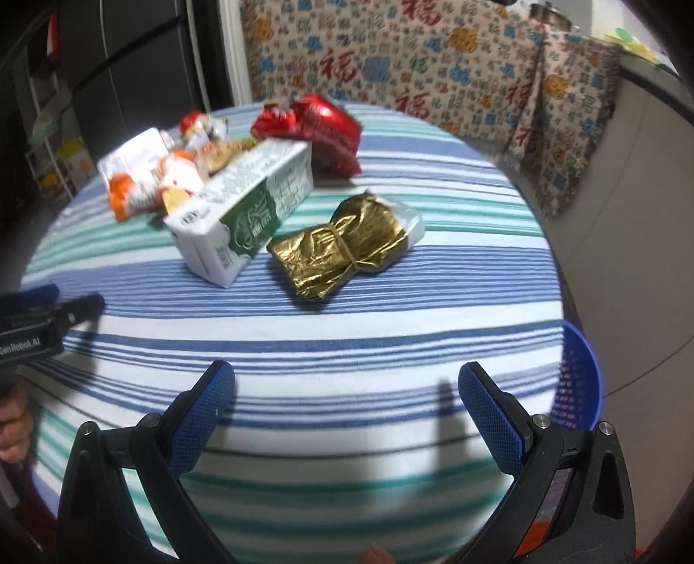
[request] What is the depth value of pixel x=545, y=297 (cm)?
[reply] 15.6 centimeters
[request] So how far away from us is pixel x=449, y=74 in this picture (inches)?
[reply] 23.1 inches
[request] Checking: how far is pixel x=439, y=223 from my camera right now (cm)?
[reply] 19.7 centimeters
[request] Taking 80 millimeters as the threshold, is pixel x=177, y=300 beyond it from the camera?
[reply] yes
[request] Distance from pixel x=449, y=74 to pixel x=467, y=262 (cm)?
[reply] 80.1 centimeters
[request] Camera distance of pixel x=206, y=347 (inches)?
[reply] 5.2 inches
